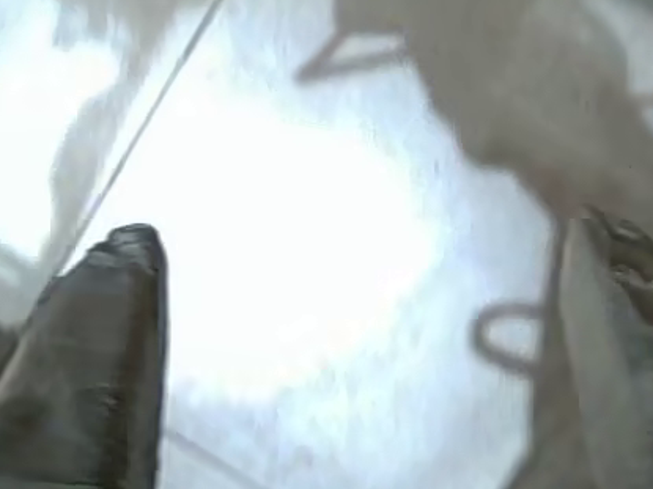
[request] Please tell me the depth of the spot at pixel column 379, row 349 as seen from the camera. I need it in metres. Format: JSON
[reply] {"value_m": 0.679}
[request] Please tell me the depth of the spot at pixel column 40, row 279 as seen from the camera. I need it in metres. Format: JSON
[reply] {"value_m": 0.672}
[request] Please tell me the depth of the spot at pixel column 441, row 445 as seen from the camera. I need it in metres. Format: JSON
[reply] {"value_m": 0.689}
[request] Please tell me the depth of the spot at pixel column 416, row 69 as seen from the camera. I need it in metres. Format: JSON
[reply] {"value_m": 0.651}
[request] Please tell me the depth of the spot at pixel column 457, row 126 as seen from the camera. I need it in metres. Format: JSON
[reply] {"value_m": 0.656}
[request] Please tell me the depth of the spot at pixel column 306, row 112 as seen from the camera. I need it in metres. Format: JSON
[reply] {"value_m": 0.656}
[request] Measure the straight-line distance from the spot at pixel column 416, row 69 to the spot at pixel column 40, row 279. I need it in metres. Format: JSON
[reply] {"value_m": 0.284}
